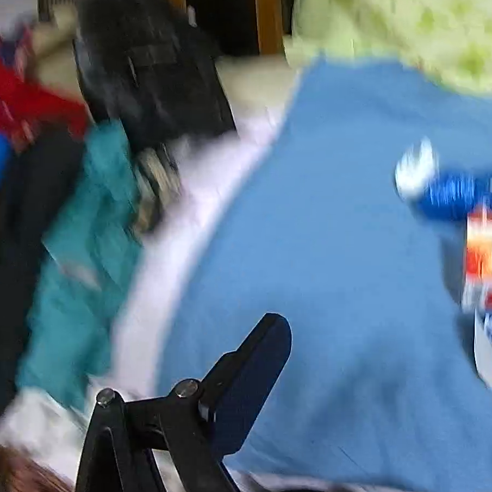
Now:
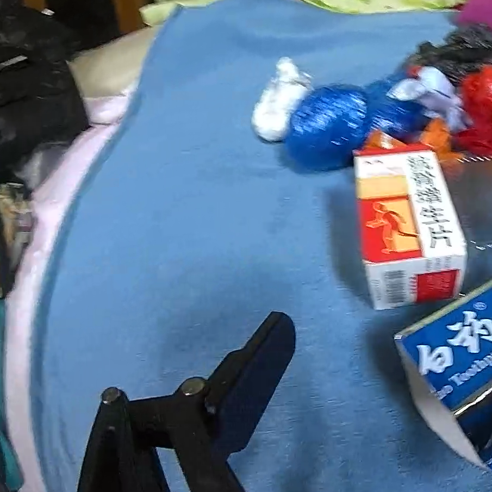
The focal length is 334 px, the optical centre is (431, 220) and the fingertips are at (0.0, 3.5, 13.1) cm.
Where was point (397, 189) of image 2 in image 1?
[488, 243]
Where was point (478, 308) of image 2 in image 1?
out of view
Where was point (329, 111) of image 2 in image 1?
[453, 187]
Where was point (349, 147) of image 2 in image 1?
[463, 211]
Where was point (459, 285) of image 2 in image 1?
out of view
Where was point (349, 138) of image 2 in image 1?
[464, 206]
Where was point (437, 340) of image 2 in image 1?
out of view
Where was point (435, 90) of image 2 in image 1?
out of view
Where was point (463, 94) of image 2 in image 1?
out of view
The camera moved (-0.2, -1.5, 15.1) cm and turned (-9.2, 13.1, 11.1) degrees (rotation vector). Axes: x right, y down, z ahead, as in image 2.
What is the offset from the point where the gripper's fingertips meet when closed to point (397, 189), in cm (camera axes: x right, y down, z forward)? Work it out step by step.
Same point in image 1: (488, 243)
Lens distortion: too large to triangulate
Depth by eye ≈ 17.2 cm
Right of the camera = (x - centre x) * depth / focal length = (397 - 431) * 17.2 / 334 = -1.8 cm
Down from the camera = (y - centre y) * depth / focal length = (189 - 220) * 17.2 / 334 = -1.6 cm
Offset = (right, down, depth) - fingertips = (-1.8, -1.6, 17.2) - (0.0, 3.5, 13.1) = (-1.8, -5.1, 4.1) cm
Is that point where the fingertips would close? no
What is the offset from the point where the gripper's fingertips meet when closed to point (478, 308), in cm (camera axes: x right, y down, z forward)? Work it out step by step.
Same point in image 1: out of view, so can't triangulate
Depth by eye ≈ 12.9 cm
Right of the camera = (x - centre x) * depth / focal length = (478 - 431) * 12.9 / 334 = 1.8 cm
Down from the camera = (y - centre y) * depth / focal length = (308 - 220) * 12.9 / 334 = 3.4 cm
Offset = (right, down, depth) - fingertips = (1.8, 3.4, 12.9) - (0.0, 3.5, 13.1) = (1.8, -0.1, -0.2) cm
Is that point where the fingertips would close? yes
